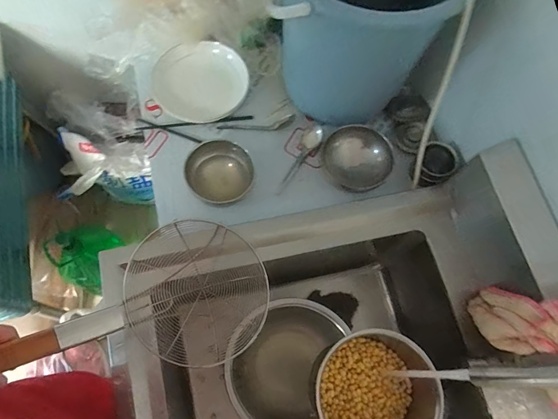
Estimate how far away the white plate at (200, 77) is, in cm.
78.8
